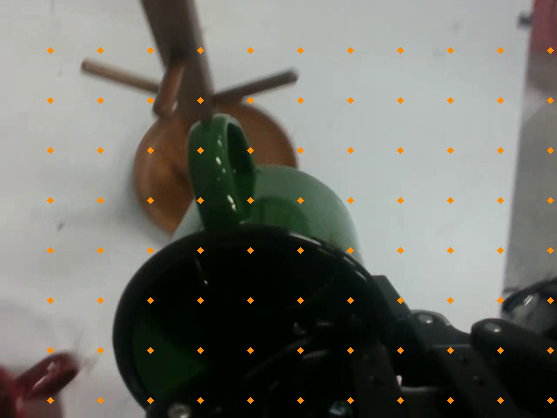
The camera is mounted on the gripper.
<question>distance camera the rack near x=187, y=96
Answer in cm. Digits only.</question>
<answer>33.7</answer>
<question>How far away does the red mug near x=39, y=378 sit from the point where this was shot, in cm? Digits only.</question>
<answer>38.6</answer>
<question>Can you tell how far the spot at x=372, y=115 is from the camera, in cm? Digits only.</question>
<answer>53.0</answer>
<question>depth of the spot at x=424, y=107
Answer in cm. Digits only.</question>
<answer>53.5</answer>
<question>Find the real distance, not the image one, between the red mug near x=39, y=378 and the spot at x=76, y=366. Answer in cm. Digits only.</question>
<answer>4.3</answer>
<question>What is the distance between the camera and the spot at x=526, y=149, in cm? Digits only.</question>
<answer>124.2</answer>
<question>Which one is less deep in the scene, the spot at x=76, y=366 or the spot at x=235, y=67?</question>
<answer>spot at x=76, y=366</answer>
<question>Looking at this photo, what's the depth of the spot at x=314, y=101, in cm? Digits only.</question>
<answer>53.3</answer>
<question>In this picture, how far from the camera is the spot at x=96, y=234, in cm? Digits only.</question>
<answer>48.1</answer>
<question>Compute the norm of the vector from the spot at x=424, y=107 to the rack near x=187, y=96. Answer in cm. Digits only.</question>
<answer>28.7</answer>
